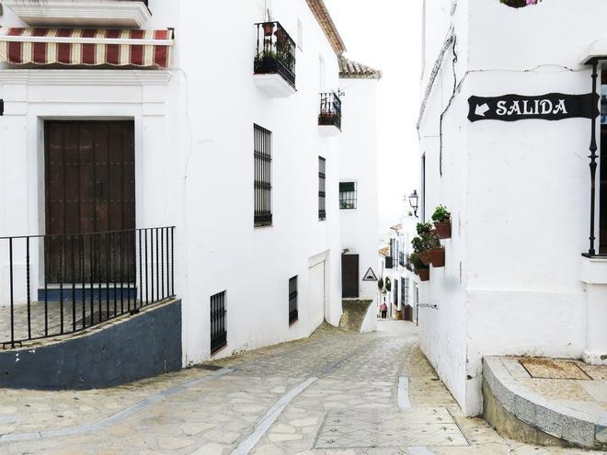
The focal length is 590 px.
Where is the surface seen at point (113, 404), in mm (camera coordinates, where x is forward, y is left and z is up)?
(5602, 1790, -1673)

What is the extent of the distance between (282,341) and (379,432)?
7862mm

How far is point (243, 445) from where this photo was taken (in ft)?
15.5

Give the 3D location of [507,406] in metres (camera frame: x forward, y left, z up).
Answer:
(4.57, -1.57, -1.38)

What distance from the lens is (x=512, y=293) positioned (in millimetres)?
5449

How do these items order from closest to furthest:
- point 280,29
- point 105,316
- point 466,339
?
point 466,339
point 105,316
point 280,29

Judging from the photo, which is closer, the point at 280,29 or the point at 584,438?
the point at 584,438

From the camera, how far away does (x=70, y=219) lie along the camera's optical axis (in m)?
8.32

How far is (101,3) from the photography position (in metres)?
7.39

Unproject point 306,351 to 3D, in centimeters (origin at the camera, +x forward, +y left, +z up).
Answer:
(1116, -6, -233)

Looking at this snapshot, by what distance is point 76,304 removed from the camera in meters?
7.85

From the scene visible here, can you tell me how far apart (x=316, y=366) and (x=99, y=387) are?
3755mm

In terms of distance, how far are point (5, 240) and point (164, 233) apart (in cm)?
222

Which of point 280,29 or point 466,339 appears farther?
point 280,29

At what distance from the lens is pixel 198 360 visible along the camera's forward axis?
27.5ft

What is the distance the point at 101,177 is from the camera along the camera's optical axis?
27.3 ft

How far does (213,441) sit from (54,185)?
5.02m

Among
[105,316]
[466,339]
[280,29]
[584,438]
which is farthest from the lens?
[280,29]

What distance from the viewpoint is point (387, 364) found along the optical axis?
965 cm

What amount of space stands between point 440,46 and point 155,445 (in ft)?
21.5

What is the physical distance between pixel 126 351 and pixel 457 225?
3.87 m

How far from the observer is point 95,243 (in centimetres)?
796

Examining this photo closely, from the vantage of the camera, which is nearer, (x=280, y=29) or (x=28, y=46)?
(x=28, y=46)
